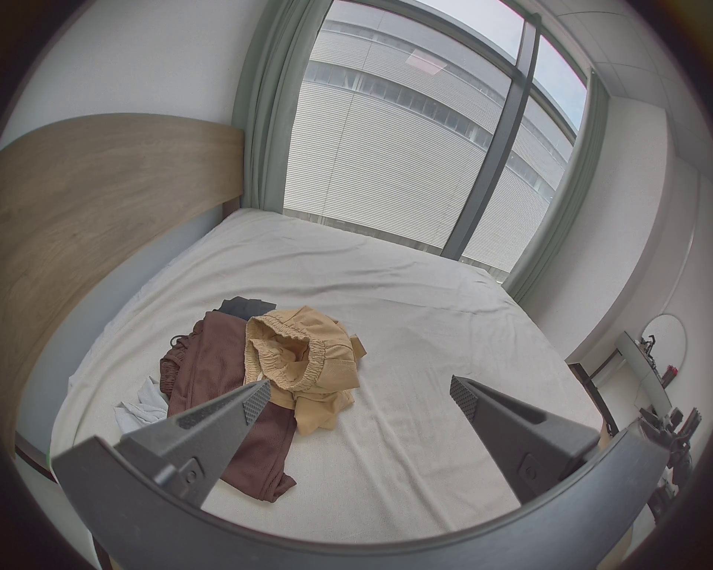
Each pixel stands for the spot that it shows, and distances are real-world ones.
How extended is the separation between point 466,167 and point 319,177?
107.8cm

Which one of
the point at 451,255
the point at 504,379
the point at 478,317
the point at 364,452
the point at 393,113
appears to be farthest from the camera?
the point at 451,255

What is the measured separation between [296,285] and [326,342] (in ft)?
1.112

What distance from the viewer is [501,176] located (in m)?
1.124

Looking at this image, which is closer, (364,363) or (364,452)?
(364,452)

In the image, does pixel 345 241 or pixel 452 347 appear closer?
pixel 452 347

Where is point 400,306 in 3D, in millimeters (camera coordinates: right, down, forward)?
(163, 77, 703)

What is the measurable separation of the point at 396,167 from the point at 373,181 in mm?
185

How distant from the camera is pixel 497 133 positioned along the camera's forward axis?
1006mm

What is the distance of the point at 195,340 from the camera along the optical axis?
0.293m

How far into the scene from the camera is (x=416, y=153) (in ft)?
3.672

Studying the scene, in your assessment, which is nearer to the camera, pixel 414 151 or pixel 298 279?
pixel 298 279

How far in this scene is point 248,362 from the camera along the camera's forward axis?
0.306 metres

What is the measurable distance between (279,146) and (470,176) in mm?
1348

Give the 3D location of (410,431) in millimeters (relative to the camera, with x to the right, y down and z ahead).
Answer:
(116, 315, 346)

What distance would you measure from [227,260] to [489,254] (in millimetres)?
1883

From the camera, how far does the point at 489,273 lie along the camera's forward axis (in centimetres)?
161.2

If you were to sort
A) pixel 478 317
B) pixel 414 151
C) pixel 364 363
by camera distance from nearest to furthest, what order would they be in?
pixel 364 363 → pixel 478 317 → pixel 414 151

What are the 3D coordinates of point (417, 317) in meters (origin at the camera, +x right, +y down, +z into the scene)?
(0.225, 0.115, 0.680)

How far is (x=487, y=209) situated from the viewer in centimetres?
126.8

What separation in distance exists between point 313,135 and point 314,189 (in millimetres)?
347

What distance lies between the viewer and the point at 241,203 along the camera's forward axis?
3.403 feet

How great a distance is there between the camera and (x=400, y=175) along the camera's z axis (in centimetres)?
120.1
